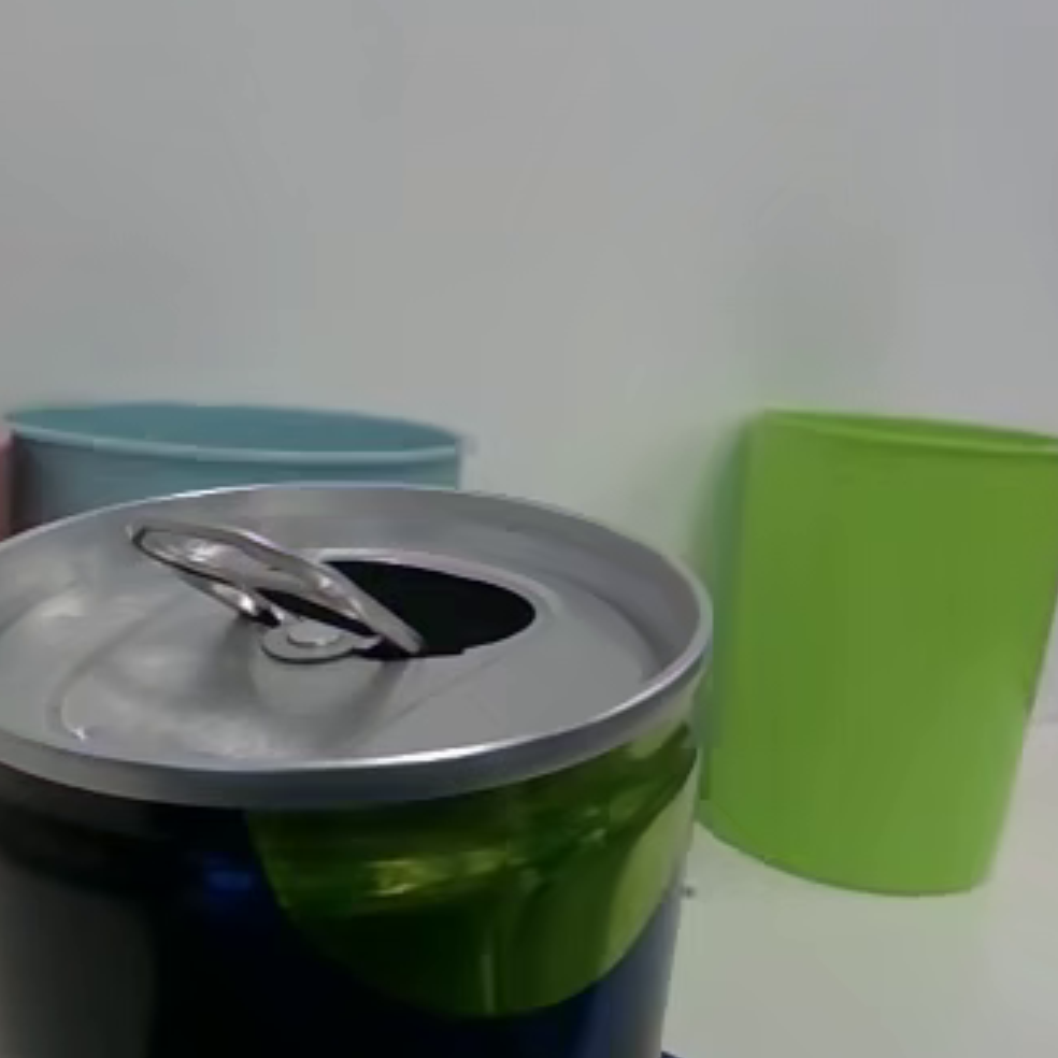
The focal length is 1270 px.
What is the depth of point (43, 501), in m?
0.38
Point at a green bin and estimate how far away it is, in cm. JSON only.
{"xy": [882, 633], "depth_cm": 59.9}
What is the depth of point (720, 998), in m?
0.52
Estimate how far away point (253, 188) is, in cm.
50.5
